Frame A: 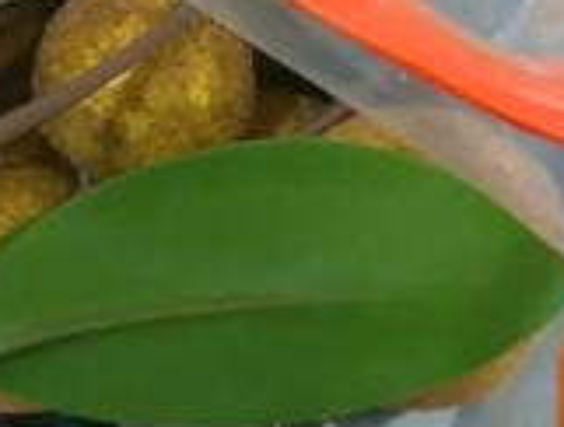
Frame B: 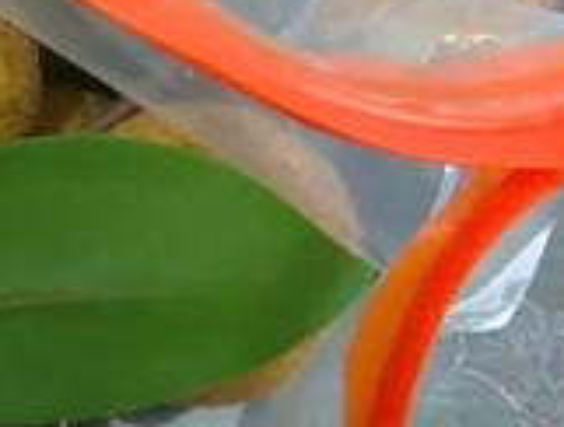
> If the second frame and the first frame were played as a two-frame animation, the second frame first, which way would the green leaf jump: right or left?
Right
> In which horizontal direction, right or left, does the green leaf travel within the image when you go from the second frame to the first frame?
Right
